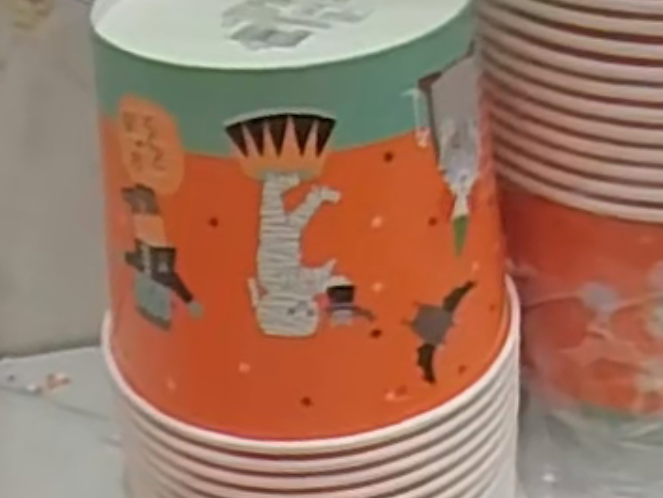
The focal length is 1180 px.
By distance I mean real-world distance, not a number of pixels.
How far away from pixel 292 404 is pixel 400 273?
6.0 centimetres

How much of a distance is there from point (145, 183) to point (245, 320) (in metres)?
0.056

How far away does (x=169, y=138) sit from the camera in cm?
37.1

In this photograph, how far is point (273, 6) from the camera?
0.425 m

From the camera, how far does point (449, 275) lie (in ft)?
1.327

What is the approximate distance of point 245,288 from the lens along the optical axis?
15.19 inches

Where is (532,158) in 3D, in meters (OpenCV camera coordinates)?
(0.075, -0.034, 0.443)

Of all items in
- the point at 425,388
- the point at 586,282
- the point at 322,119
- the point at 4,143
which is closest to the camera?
the point at 322,119

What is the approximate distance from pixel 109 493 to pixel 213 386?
139 mm

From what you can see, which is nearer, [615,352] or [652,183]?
[652,183]

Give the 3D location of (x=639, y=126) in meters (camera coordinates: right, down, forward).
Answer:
(0.109, -0.043, 0.420)

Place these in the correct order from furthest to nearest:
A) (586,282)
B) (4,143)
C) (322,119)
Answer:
(4,143) → (586,282) → (322,119)

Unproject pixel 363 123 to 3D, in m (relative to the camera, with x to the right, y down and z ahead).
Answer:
(0.010, -0.039, 0.365)

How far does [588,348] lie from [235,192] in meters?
0.185

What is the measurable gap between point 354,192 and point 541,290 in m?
0.127

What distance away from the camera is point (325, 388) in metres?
0.401

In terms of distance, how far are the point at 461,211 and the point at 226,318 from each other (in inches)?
3.43

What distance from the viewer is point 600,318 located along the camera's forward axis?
0.472 m

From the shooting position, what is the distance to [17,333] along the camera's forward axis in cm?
61.1

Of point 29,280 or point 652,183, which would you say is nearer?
point 652,183

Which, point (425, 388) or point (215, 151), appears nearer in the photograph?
point (215, 151)

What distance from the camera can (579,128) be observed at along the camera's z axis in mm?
429

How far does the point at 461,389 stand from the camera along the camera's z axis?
0.421m
